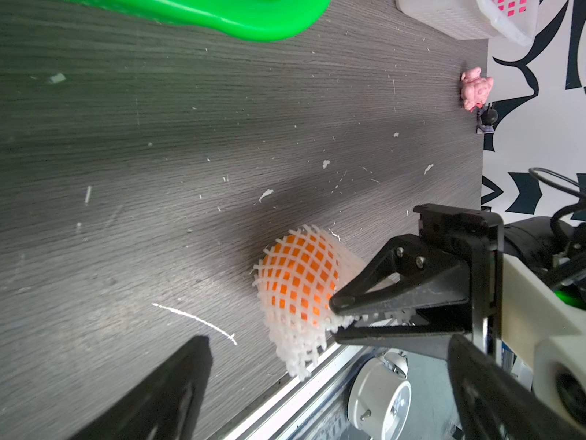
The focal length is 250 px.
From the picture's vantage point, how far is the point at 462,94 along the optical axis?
415mm

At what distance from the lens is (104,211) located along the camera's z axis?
159 mm

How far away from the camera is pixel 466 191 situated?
50.1cm

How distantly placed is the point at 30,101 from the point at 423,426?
71.5 centimetres

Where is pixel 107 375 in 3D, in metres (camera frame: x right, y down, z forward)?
(-0.114, 0.091, 0.173)

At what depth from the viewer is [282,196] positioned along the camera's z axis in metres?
0.227

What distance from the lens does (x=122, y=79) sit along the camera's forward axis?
0.505 feet

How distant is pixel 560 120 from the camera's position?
1.498 feet

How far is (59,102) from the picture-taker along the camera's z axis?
0.142 meters

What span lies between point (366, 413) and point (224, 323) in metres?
0.208

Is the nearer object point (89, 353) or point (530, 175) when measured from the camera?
point (89, 353)

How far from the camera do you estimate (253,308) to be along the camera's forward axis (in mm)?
227

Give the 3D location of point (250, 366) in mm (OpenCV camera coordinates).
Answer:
(-37, 124, 235)

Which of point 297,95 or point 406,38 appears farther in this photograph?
point 406,38

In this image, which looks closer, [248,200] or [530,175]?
[248,200]

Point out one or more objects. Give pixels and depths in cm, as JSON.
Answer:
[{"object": "netted orange", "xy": [299, 278], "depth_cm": 17.8}]

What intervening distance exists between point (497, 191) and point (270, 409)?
699mm

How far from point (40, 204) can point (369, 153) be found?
0.277m
